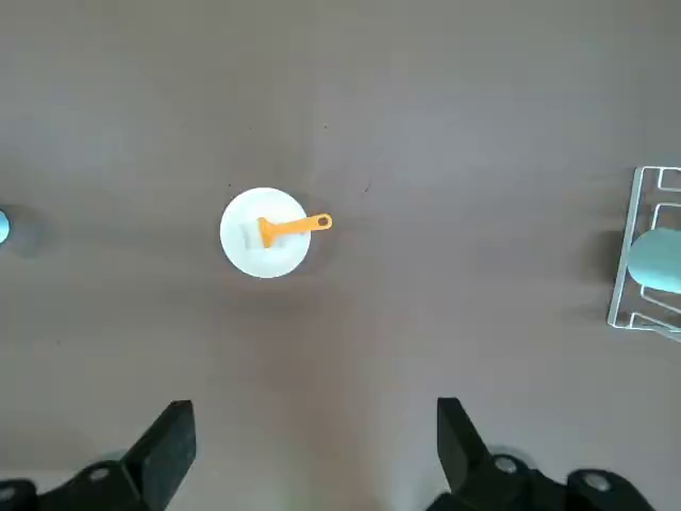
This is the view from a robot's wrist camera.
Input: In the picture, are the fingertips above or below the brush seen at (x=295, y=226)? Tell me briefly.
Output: In the picture, the fingertips are below the brush seen at (x=295, y=226).
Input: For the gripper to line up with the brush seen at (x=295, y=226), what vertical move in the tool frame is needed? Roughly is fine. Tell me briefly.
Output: About 5 centimeters up.
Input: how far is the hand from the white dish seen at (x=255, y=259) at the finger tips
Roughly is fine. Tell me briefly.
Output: The white dish seen at (x=255, y=259) is 43 centimeters away.
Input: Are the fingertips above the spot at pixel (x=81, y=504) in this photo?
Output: Yes.
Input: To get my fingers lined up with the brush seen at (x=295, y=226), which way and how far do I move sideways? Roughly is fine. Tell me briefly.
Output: Close to 5 centimeters left.
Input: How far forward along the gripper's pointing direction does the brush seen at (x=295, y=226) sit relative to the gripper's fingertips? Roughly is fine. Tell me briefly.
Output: Approx. 40 centimeters.
